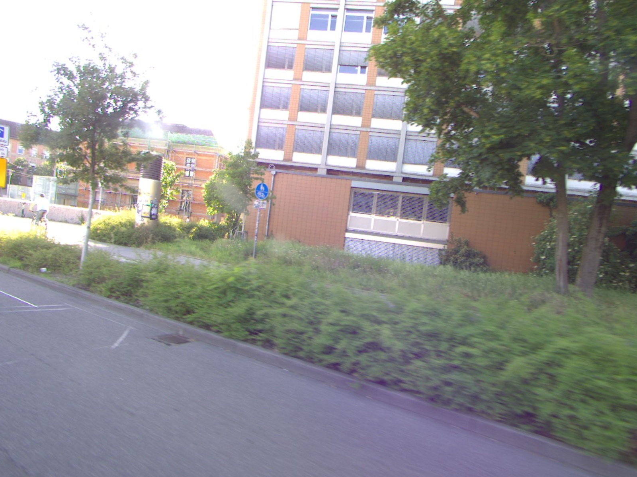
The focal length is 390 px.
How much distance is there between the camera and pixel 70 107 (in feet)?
25.9

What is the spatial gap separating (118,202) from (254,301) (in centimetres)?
5259

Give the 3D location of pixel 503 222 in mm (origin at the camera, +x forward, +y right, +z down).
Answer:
(21266, 10091, -824)

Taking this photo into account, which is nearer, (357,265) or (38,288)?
(38,288)

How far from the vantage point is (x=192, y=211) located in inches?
1990

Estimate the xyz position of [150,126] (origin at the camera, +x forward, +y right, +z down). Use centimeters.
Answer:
(920, -388, -249)

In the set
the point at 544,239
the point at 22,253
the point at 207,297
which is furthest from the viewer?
the point at 544,239

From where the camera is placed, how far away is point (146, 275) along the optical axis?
265 inches

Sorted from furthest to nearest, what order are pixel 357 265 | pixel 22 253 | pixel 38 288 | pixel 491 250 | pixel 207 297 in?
1. pixel 491 250
2. pixel 357 265
3. pixel 22 253
4. pixel 38 288
5. pixel 207 297

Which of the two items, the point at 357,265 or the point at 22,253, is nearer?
the point at 22,253

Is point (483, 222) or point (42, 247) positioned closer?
point (42, 247)

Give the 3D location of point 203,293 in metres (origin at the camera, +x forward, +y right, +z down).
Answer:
(6.07, -1.78, 0.82)

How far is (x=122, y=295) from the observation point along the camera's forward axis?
288 inches

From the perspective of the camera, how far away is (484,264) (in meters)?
21.3

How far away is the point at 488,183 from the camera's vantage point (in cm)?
1108

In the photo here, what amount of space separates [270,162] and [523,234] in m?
22.8

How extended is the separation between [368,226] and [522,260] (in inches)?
336

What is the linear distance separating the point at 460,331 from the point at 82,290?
274 inches

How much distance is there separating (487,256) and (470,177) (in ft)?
29.7

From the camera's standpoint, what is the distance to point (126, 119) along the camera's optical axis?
8.41m

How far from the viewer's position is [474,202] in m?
21.6

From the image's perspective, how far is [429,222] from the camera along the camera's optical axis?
22.4 meters

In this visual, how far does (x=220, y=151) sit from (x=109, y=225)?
33360 millimetres
